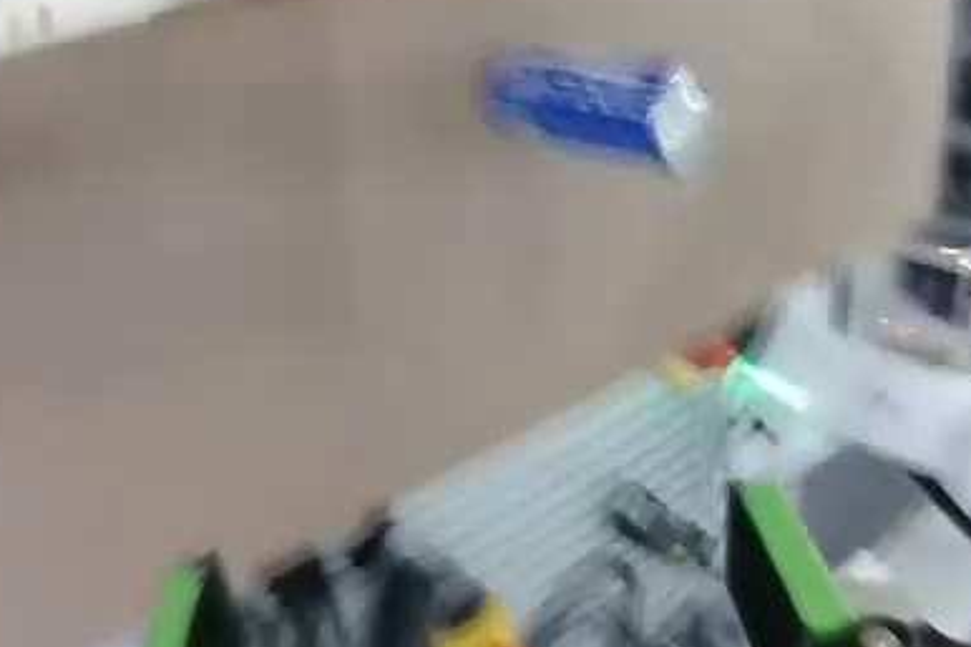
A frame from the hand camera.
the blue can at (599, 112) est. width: 5 cm
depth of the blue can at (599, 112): 46 cm
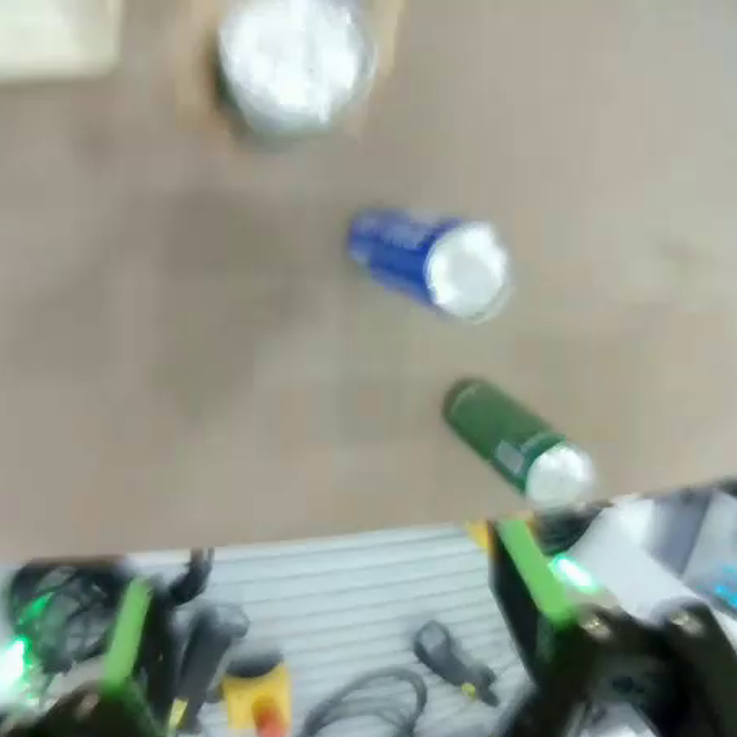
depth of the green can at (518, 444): 38 cm
